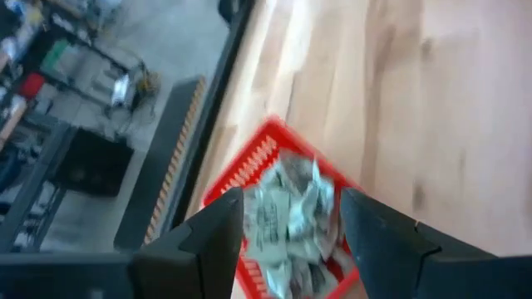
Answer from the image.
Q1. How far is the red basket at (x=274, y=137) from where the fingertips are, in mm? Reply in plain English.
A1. About 156 millimeters from the red basket.

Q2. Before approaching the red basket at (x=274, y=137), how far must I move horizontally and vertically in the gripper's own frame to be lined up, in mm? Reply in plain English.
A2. Move 5 millimeters left and 21 millimeters down.

